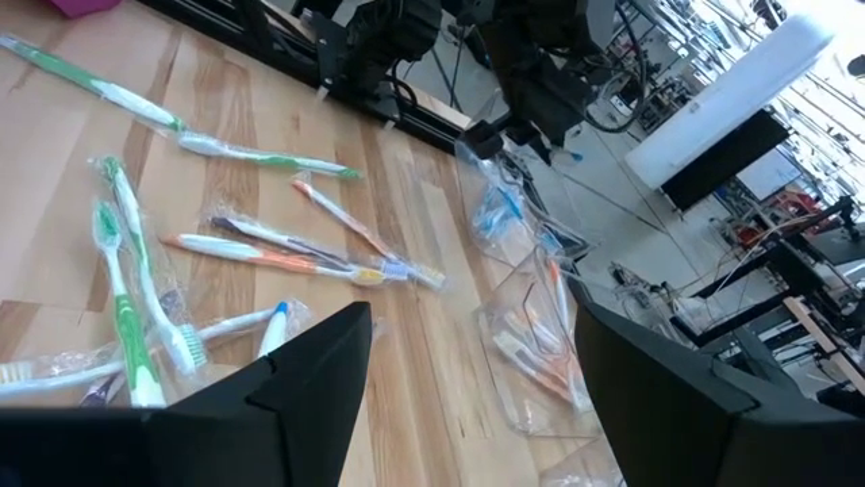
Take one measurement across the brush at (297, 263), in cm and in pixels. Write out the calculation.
Real span ≈ 18.3 cm
Edges: (168, 237), (383, 281)
Span in pixels = √((383 - 168)² + (281 - 237)²) = 219 px
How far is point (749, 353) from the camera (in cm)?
264.9
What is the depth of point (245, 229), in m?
0.356
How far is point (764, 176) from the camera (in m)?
4.777
